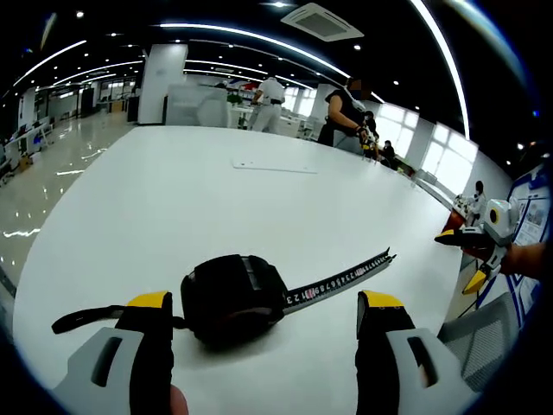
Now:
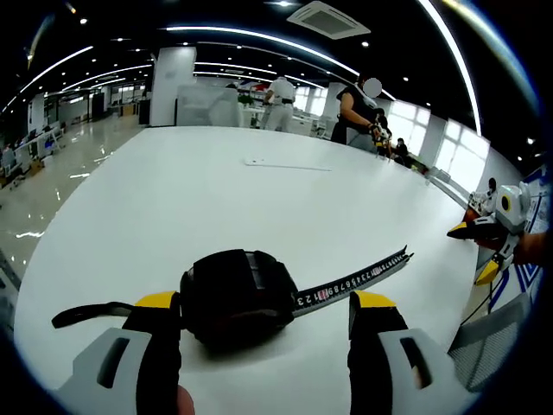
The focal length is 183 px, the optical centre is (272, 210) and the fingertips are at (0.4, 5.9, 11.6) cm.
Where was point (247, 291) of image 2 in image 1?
[244, 292]
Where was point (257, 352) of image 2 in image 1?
[249, 348]
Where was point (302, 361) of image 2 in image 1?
[293, 356]
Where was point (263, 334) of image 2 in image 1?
[256, 331]
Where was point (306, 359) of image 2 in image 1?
[296, 353]
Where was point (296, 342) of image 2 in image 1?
[287, 338]
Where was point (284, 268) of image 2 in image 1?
[275, 270]
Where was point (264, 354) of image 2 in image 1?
[256, 350]
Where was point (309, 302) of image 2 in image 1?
[297, 300]
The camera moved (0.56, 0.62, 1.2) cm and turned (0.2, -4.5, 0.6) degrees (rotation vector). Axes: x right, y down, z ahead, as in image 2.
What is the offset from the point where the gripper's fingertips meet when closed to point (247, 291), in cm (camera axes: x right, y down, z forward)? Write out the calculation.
Match in image 1: (244, 292)
Lens distortion: small
With the camera's turn undone = (244, 292) rotated by (-0.2, 4.5, -0.6) degrees = (259, 292)
Parallax in x = 259 - 247 = 12 px
Pixels from centre = 259 - 272 = -13 px
Depth = (focal length * move right - pixels from centre * move ahead) / parallax = (183 * 0.56 - (-13) * 1.2) / 12 = (102.48 - (-15.6)) / 12 = 118.08 / 12 = 9.8 cm
Right of the camera ~ -1.5 cm
Down from the camera ~ 4.7 cm
Offset = (right, down, depth) - fingertips = (-1.5, 4.7, 9.8) - (0.4, 5.9, 11.6) = (-1.9, -1.2, -1.8) cm
Between the fingers? maybe
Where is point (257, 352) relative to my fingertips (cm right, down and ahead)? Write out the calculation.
Match in image 1: (249, 348)
Lens distortion: too large to triangulate
Depth ~ 12.5 cm
Right of the camera ~ -1.4 cm
Down from the camera ~ 12.5 cm
Offset = (right, down, depth) - fingertips = (-1.4, 12.5, 12.5) - (0.4, 5.9, 11.6) = (-1.8, 6.6, 0.9) cm
Between the fingers? no
